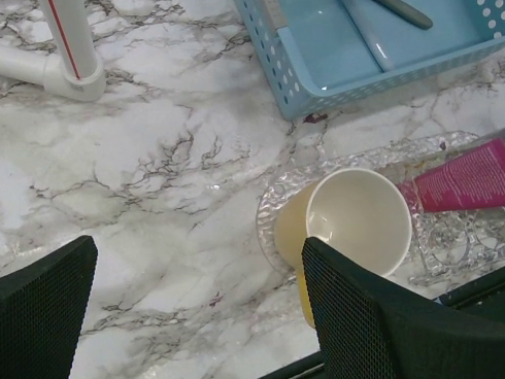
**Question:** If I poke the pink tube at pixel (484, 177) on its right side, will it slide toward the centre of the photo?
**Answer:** yes

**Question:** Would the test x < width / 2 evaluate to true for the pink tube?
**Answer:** no

